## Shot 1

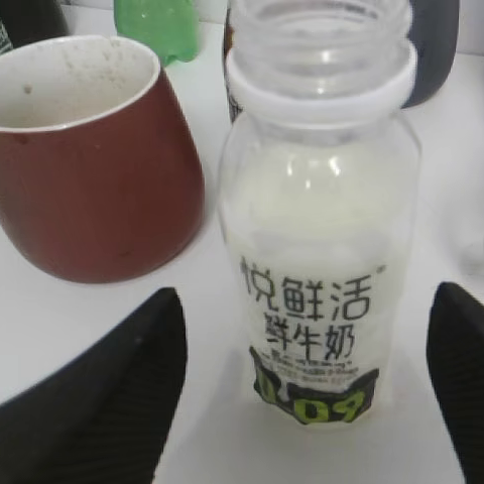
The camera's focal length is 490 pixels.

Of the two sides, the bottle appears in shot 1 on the right.
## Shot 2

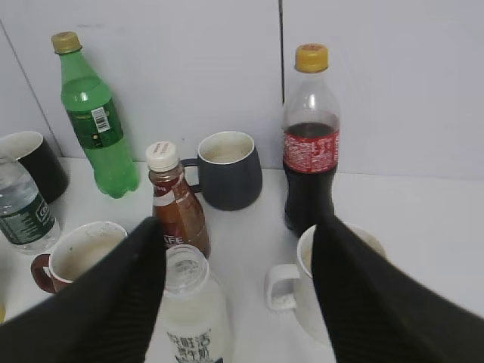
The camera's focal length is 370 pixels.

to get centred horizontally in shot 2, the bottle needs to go right.
